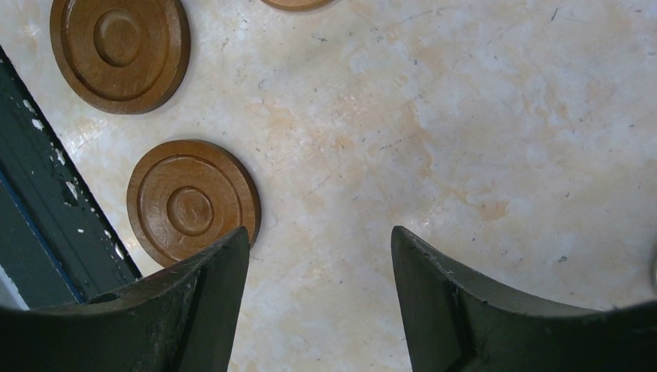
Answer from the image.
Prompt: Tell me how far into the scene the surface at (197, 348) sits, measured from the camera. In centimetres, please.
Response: 8.8 cm.

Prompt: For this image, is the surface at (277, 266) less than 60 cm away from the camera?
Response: Yes.

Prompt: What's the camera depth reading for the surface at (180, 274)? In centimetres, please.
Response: 9.0 cm.

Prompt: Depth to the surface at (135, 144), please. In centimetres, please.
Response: 26.6 cm.

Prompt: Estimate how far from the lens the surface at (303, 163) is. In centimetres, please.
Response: 24.5 cm.

